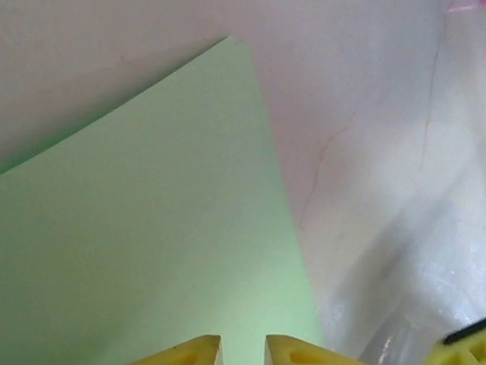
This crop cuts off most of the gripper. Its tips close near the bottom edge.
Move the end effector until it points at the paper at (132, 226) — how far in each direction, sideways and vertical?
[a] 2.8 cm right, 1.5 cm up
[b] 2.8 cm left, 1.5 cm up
b
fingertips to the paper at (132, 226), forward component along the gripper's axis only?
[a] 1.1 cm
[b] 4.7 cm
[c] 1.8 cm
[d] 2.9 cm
d
